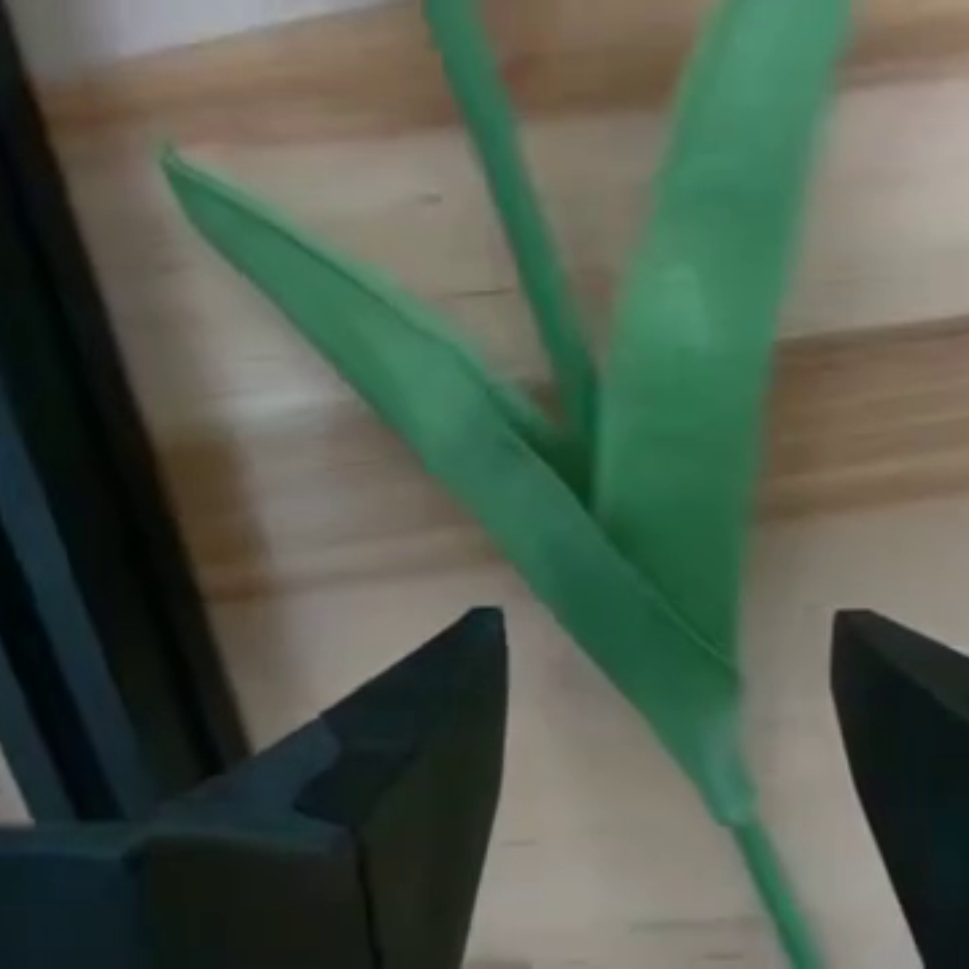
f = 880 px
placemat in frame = No.
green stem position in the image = (512, 230)
